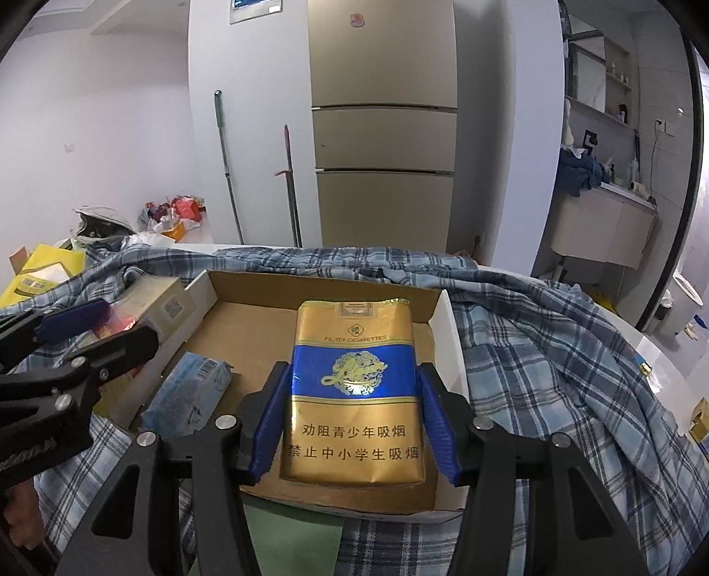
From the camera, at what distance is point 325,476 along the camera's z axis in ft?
0.253

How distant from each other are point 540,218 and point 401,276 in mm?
1101

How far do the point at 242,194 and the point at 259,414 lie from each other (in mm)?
1771

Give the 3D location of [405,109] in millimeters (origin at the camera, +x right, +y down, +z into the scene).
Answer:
(179, -625, 836)

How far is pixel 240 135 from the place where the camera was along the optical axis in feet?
4.541

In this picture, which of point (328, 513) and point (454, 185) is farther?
point (454, 185)

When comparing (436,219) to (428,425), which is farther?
(436,219)

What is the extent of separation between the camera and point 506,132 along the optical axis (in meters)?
0.923

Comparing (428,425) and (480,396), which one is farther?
(480,396)

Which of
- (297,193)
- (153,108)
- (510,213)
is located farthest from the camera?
(153,108)

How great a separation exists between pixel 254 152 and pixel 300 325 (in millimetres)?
1642

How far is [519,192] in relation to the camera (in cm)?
99.0

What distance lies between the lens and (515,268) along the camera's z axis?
119.6 cm

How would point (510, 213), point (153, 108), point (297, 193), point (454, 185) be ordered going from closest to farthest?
point (510, 213), point (454, 185), point (297, 193), point (153, 108)

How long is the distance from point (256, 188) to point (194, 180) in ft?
6.496

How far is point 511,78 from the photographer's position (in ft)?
2.492

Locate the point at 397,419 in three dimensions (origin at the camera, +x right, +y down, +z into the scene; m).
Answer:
(0.015, 0.044, 0.087)

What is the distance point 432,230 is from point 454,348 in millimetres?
971

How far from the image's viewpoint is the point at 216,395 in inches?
7.02

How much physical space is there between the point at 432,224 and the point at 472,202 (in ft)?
1.707

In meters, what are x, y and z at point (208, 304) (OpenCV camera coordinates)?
(-0.153, 0.016, 0.269)

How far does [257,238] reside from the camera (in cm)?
175.9

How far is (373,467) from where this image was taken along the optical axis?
0.253 feet
